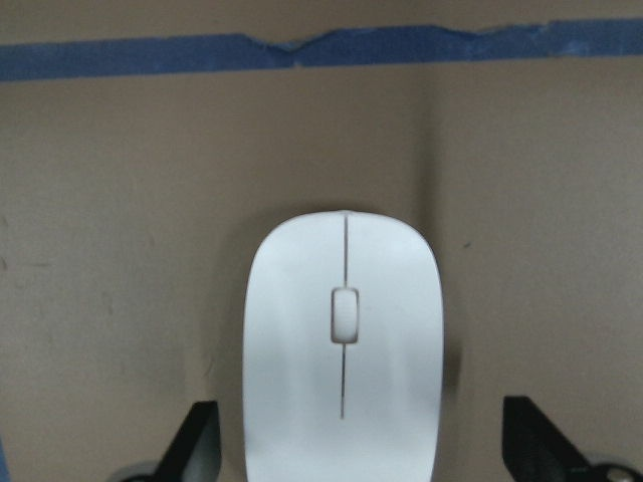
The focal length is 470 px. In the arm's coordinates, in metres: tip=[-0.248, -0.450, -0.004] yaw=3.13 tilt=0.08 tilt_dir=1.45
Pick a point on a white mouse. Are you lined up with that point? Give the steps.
White mouse: at (342, 352)
Going straight down, the gripper lands at: (357, 409)
Gap right in the image ≈ -0.005 m
Gap up in the image ≈ 0.029 m
Image right, in the arm's axes = (cos(yaw), sin(yaw)) = (cos(3.13), sin(3.13)) = (-1.000, 0.012)
Image up, in the arm's axes = (-sin(yaw), cos(yaw)) = (-0.012, -1.000)
Move = gap right × image right + gap up × image up = -0.005 × (-1.000, 0.012) + 0.029 × (-0.012, -1.000) = (0.005, -0.029) m
New position = tip + move = (-0.248, -0.450) + (0.005, -0.029) = (-0.243, -0.479) m
Distance to move = √(0.005² + (-0.029)²) = 0.029 m
Lined up (within 0.02 m)? 0.029 ≥ 0.02, so no
